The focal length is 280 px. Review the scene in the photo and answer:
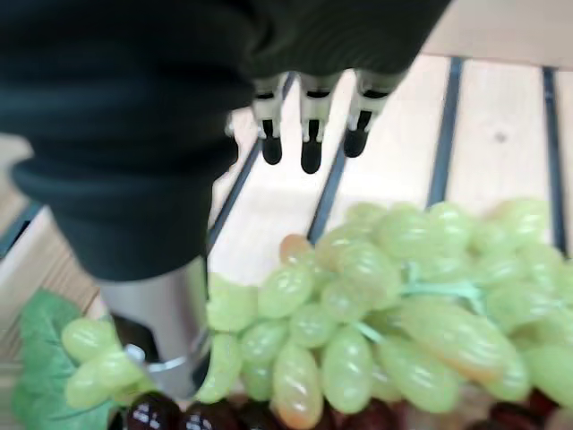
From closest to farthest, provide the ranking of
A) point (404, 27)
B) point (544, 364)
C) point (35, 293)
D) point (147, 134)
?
point (147, 134) < point (404, 27) < point (544, 364) < point (35, 293)

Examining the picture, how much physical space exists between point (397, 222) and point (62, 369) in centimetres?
18.9

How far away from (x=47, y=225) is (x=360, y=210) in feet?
0.563

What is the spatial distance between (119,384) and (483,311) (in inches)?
6.37

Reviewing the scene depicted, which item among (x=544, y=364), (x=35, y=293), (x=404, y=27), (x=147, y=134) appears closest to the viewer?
(x=147, y=134)

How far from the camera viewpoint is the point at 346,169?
218 millimetres

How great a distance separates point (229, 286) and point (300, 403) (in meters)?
0.059

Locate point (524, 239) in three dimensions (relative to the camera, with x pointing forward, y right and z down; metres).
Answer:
(0.145, 0.127, 0.007)

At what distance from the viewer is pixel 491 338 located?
93mm

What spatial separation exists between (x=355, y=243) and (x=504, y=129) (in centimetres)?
18.8

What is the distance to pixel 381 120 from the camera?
9.21 inches

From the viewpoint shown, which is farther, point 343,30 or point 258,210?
point 258,210

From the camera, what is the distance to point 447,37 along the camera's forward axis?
0.796 ft

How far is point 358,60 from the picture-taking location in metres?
0.072

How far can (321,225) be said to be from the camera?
0.200m

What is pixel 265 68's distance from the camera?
6.6 cm

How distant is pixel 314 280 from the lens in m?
0.129

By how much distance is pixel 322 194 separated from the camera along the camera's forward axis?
210 mm

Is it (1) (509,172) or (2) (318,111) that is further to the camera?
(1) (509,172)

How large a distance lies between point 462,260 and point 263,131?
11.3 cm

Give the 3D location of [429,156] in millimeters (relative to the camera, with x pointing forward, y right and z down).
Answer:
(213, 116, -53)

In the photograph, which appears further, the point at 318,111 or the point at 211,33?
the point at 318,111

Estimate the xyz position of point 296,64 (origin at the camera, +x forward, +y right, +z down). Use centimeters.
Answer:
(6.8, 0.5, -3.8)
